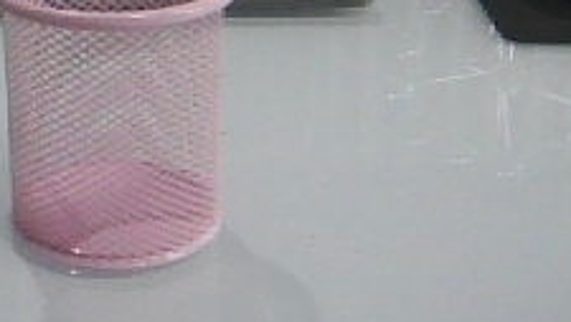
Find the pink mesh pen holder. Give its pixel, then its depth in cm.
(115, 41), 41.3 cm
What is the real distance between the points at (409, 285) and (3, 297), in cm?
14.5
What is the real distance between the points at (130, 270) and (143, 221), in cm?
1.9
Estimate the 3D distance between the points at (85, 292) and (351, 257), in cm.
10.1
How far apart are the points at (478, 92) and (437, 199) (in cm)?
11.3
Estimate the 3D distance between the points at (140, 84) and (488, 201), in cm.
16.6
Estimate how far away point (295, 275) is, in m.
0.453
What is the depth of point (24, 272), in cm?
45.8
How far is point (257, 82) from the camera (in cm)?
62.1
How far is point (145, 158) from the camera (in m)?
0.432
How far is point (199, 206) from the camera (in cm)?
45.9
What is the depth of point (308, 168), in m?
0.531
